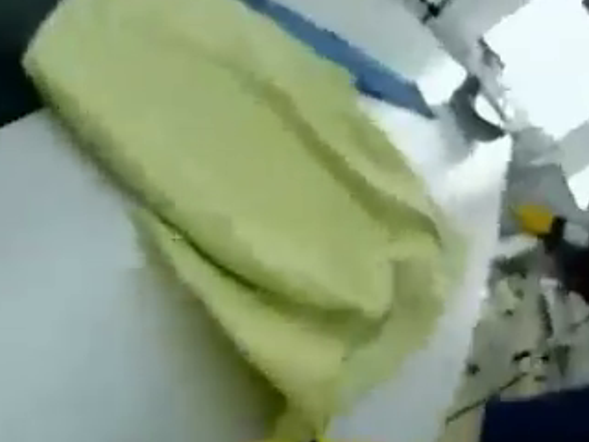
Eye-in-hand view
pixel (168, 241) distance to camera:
16.3 centimeters
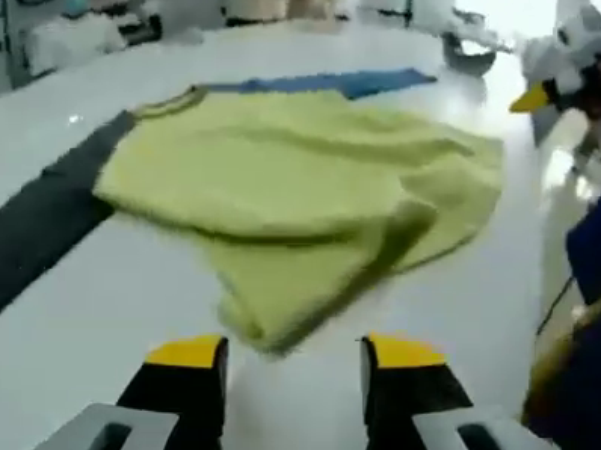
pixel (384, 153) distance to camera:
28.5 centimeters
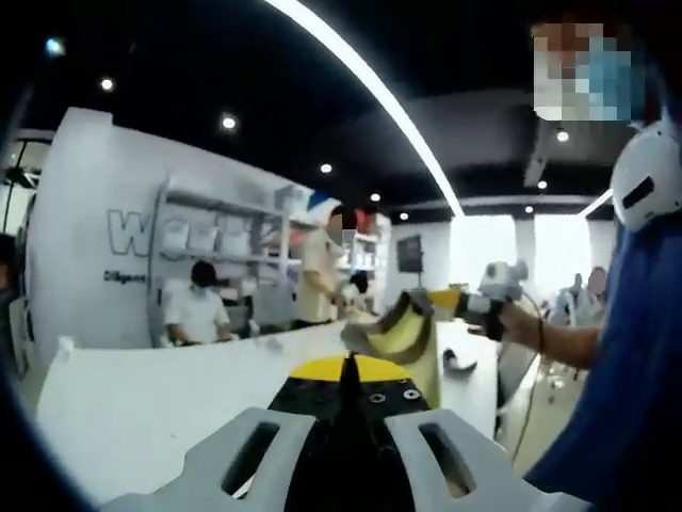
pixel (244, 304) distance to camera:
226.1 centimeters
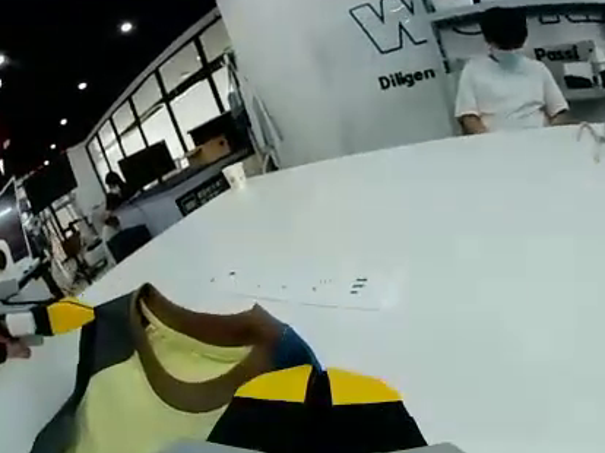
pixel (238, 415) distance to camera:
7.4 centimeters
